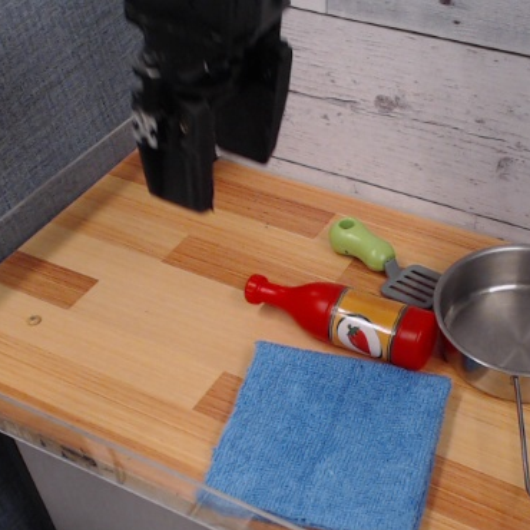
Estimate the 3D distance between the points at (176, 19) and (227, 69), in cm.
3.3
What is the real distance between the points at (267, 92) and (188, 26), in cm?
5.6
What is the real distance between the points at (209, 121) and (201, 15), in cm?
3.9
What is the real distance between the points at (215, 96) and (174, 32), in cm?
2.9
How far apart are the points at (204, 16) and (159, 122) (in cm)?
4.5
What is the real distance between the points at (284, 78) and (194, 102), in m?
0.07
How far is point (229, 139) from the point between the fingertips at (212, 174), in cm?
2.8
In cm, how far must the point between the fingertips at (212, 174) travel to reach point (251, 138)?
2.8
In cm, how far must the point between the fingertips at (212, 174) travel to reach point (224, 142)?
2.8
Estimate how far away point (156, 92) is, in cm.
31.3
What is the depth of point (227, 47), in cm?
33.0
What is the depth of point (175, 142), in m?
0.33
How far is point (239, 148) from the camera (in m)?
0.40
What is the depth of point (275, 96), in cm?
37.9
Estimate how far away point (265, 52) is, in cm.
37.4
